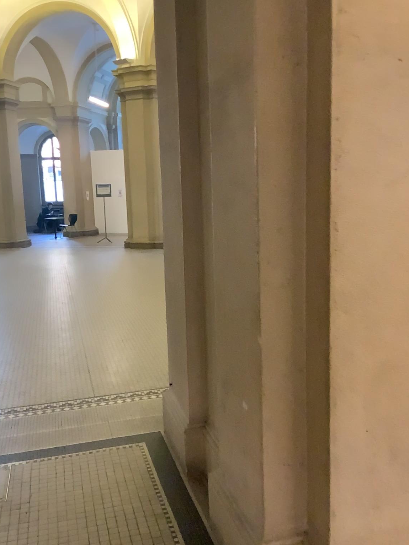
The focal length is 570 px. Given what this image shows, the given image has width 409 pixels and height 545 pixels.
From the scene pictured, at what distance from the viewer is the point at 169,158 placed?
2.99 metres

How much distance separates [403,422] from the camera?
1.93 m

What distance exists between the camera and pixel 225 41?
2.07 meters

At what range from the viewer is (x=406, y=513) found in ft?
6.51

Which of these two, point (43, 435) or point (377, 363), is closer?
point (377, 363)

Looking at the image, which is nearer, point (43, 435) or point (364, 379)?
point (364, 379)

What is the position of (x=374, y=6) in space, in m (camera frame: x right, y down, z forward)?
(0.51, -0.80, 1.69)

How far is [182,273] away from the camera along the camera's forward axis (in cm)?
296

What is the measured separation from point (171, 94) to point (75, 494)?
6.90ft

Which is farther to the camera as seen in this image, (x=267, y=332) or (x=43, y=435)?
(x=43, y=435)

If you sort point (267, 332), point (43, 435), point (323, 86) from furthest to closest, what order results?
1. point (43, 435)
2. point (267, 332)
3. point (323, 86)

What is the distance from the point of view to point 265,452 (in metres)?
2.02

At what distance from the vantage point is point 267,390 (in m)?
1.99

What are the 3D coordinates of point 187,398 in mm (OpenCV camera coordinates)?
(-91, 693, 3116)

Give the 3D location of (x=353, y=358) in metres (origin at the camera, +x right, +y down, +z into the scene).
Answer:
(0.49, 0.28, 1.84)

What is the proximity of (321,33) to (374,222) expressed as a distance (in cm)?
62

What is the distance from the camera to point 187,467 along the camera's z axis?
3.06m

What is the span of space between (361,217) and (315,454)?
86cm

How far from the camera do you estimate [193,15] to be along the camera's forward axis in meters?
2.76

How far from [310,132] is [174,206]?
3.88 feet

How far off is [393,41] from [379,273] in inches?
28.2

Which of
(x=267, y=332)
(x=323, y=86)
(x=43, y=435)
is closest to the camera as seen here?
(x=323, y=86)

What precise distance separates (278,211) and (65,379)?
3123 millimetres
